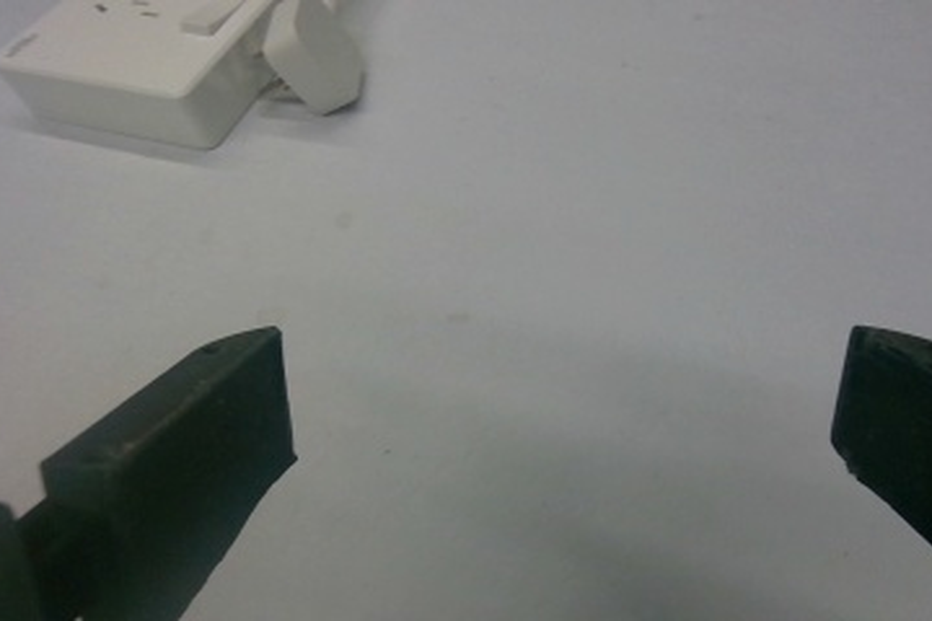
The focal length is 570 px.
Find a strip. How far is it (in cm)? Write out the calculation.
Position in the image: (141, 65)
Endpoints: (1, 75), (363, 75)
Size in the image = 363 − 1 = 362 px
Actual size ≈ 13.6 cm
Distance = focal length × actual size / size in the image = 570 × 13.6 / 362 = 21.4 cm
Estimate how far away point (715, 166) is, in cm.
20.5
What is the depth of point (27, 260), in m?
0.191
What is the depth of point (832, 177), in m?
0.201
